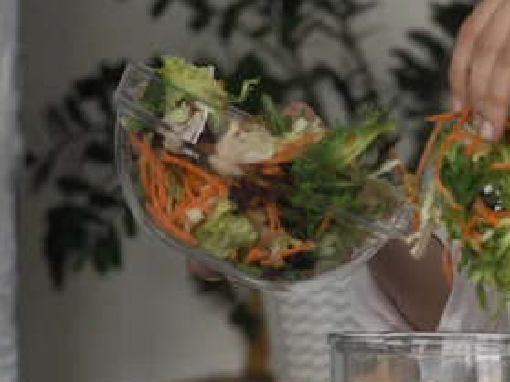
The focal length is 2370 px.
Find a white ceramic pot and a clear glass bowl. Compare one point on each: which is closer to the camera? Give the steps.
White ceramic pot: pixel (306, 337), depth ≈ 278.3 cm
Clear glass bowl: pixel (240, 200), depth ≈ 143.3 cm
Comparison: 143.3 < 278.3
Answer: clear glass bowl
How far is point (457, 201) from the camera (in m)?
1.388
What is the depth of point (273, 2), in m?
2.930
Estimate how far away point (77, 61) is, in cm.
322.4
